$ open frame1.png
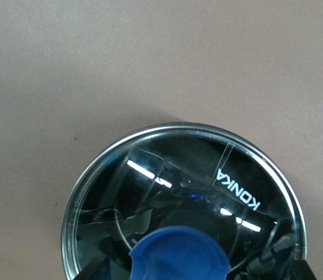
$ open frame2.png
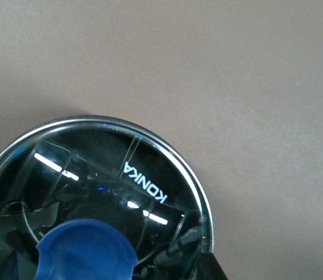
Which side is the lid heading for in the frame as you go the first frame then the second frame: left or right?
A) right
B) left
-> B
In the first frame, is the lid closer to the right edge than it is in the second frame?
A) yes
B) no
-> A
